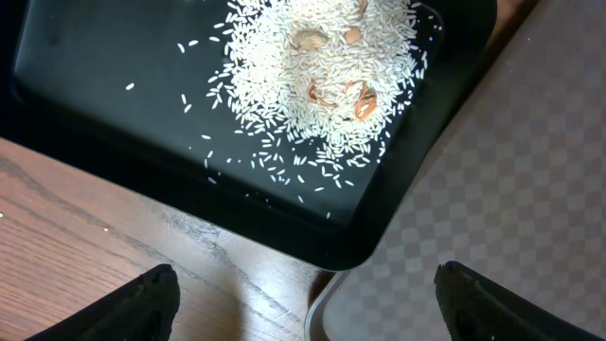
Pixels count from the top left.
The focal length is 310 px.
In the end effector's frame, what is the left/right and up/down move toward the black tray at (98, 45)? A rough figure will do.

Left by 133 millimeters; up by 58 millimeters

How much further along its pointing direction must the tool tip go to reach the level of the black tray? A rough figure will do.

140 millimeters

